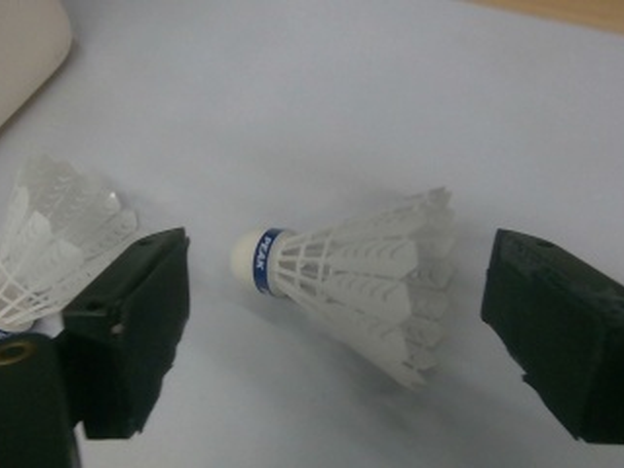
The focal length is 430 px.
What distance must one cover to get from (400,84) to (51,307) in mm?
185

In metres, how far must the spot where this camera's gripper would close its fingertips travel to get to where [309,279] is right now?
0.028

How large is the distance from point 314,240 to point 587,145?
132 millimetres

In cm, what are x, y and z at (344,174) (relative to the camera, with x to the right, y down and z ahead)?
(1.4, -2.7, 19.4)

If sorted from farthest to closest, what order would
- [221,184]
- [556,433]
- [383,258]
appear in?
[221,184] → [556,433] → [383,258]

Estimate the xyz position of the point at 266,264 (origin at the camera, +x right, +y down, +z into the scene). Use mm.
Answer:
(-16, 11, 149)

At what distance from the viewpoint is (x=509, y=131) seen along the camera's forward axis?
19.5cm

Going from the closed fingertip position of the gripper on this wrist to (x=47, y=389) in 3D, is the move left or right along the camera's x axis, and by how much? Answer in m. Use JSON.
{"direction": "left", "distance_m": 0.040}

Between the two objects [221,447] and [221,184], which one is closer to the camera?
[221,447]

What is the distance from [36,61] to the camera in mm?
225

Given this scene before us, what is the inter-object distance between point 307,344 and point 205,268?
55 mm

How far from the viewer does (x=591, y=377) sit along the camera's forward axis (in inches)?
2.69

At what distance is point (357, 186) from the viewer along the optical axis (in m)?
0.190

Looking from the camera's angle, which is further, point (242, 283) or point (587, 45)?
point (587, 45)

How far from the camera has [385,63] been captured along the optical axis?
223 mm

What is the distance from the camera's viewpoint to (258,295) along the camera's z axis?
172 mm

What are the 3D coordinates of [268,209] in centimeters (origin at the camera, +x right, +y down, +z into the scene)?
(-2.0, -1.1, 19.0)

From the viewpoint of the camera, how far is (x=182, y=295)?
0.092 meters

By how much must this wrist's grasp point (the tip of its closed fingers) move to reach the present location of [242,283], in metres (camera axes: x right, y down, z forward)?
(-0.031, 0.013, 0.050)

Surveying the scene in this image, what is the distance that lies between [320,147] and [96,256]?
0.361ft

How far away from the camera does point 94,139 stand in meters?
0.221

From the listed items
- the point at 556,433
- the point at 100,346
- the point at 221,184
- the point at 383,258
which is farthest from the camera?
the point at 221,184

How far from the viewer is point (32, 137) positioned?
0.226m

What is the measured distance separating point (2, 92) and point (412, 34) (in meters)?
0.220

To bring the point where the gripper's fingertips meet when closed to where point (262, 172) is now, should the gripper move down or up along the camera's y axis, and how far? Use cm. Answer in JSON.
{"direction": "up", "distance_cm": 3.5}

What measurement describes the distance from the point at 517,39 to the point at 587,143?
0.229 feet

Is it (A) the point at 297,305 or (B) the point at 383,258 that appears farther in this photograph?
(A) the point at 297,305
